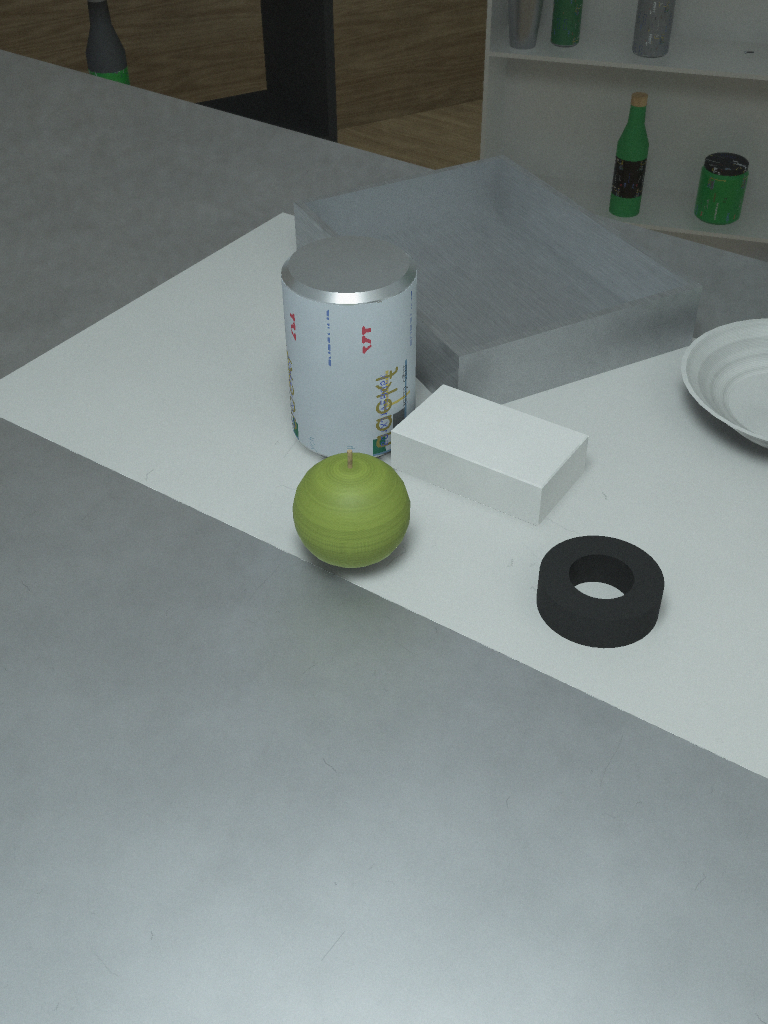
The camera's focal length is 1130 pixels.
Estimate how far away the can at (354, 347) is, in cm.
63.1
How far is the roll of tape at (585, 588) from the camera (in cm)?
53.8
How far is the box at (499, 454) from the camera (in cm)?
63.4
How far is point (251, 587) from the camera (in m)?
0.577
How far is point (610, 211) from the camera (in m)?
2.249
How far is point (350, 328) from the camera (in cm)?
59.6
